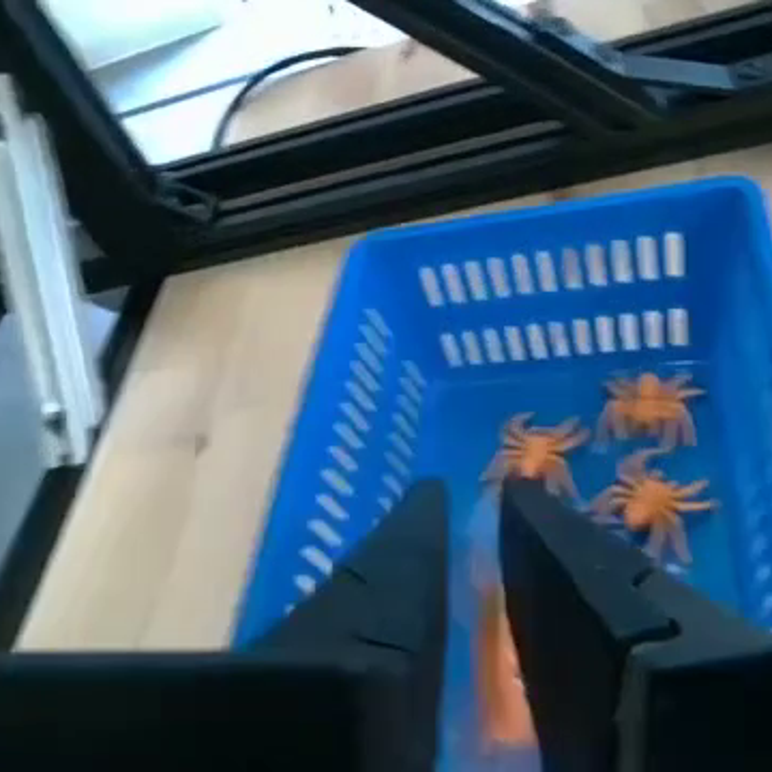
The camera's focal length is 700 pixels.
- In the frame, is the blue basket at (502, 307) right or left of the jaws?
- right
- So, is the orange spider trinket at (532, 451) currently left of my fingers? True or false?
- false
- Given the blue basket at (502, 307), is the orange spider trinket at (532, 451) down or up from it in the picture?
- down
- do the fingertips undershoot the orange spider trinket at (532, 451) when the gripper goes 4.9 inches forward? True or false?
- false
